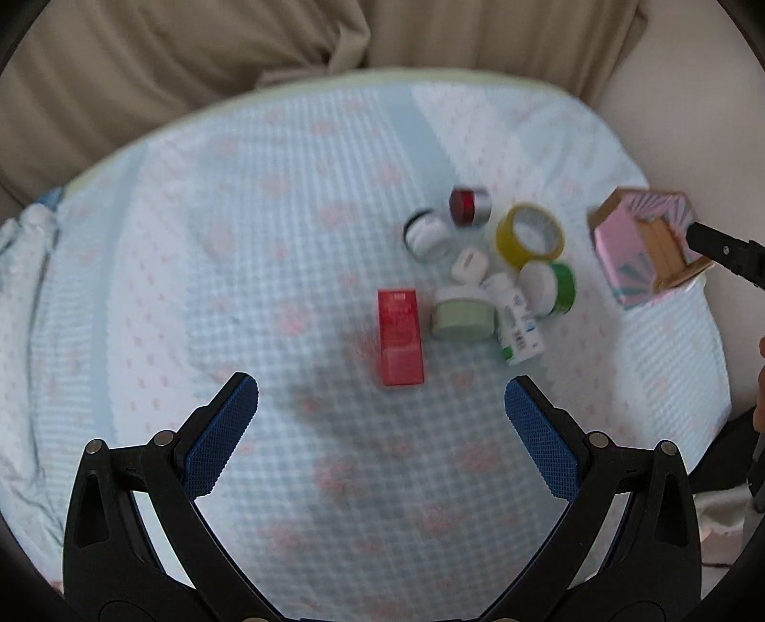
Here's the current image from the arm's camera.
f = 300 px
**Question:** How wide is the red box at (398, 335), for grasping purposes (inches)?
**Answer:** 1.6 in

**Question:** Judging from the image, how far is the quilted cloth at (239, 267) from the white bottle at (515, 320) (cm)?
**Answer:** 33.2 cm

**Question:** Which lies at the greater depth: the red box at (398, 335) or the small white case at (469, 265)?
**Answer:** the small white case

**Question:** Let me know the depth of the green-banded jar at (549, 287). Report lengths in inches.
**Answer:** 11.8 in

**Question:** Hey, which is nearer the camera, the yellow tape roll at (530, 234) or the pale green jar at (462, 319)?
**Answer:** the pale green jar

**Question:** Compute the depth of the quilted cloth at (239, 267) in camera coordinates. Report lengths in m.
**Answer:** 0.337 m

